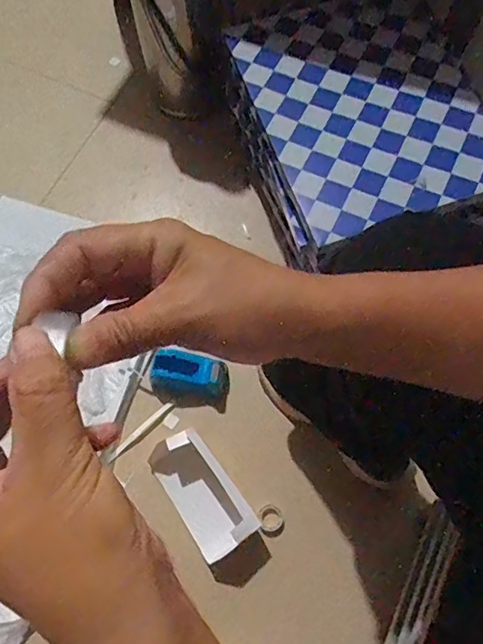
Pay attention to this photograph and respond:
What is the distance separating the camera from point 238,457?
0.768 m

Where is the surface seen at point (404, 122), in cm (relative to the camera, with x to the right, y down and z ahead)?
(22.9, -27.9, 71.6)

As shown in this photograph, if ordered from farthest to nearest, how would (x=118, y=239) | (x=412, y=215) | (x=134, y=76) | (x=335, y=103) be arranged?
(x=134, y=76) > (x=335, y=103) > (x=412, y=215) > (x=118, y=239)

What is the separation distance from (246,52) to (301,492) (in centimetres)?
66.9

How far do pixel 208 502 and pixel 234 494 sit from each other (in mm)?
73

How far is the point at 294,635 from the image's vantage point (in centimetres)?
68.3

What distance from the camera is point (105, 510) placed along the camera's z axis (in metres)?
0.185

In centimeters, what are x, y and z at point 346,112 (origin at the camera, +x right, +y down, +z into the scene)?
(14.9, -29.8, 72.7)

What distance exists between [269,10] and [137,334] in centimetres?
76.4

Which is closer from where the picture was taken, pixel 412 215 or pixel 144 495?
pixel 412 215

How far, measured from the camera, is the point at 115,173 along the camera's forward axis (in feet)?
3.204

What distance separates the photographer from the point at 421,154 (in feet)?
2.267

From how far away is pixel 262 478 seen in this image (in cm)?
75.9

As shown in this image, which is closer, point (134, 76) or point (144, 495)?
point (144, 495)

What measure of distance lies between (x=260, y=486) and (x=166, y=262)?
0.580 meters

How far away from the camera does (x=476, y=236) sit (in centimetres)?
67.8

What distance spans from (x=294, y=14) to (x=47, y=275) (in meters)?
0.749

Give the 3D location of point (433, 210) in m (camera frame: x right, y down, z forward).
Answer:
(0.251, -0.145, 0.665)

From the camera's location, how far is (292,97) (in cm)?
74.5

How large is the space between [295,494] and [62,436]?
61.6cm

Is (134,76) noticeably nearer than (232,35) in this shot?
No

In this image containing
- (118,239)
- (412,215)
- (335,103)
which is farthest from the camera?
(335,103)

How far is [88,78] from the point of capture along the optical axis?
104.2 centimetres
